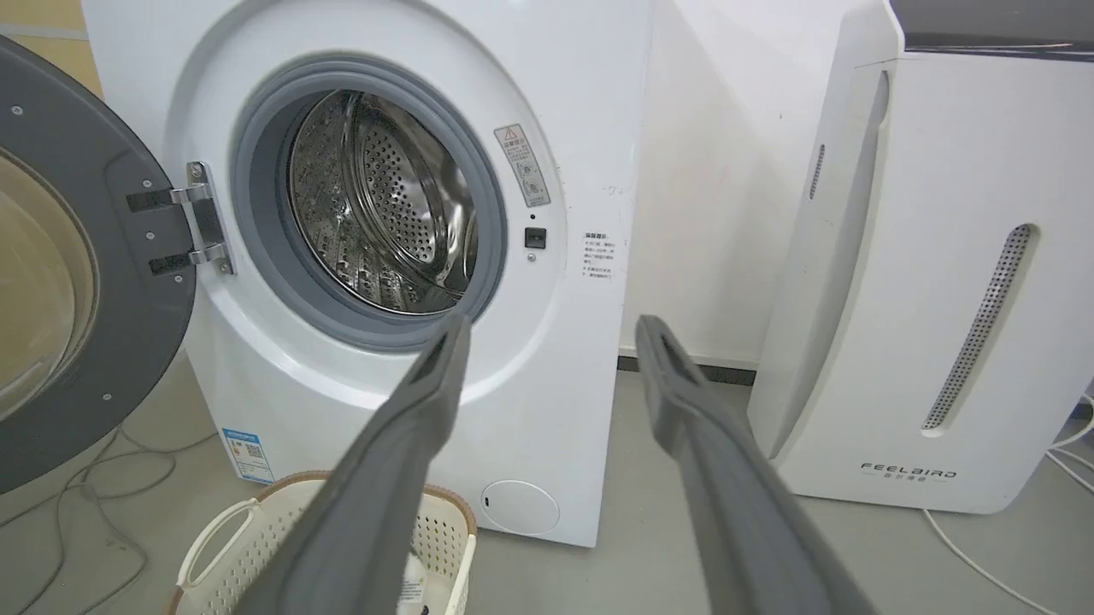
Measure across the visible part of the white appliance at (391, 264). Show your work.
Physical size ≈ 53.4 cm
Endpoints: (130, 255), (625, 273)
Apparent size = √((625 - 130)² + (273 - 255)²) = 495 px
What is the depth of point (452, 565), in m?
0.528
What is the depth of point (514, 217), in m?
0.436
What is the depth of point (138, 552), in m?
0.601
